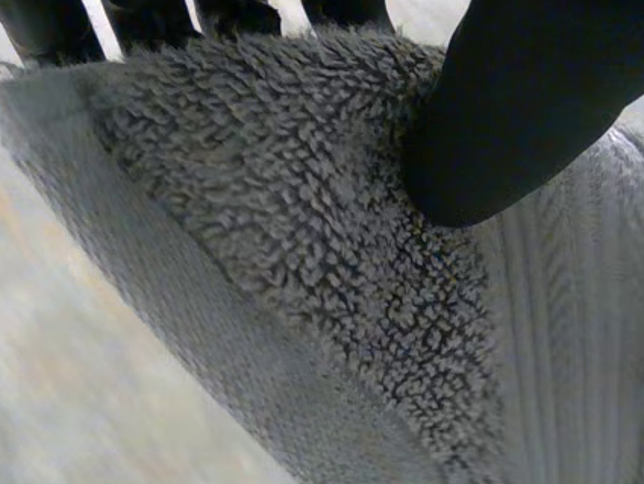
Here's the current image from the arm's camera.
From where the picture was taken, the spot at [196, 460] is about 23 inches away.
As far as I can tell, the spot at [100, 430] is 23 inches from the camera.
The camera is separated from the spot at [85, 474] by 23 inches.
The spot at [35, 229] is at a depth of 24 inches.
The depth of the spot at [109, 319] is 24 inches.
The photo places the spot at [112, 425] at a depth of 23 inches.
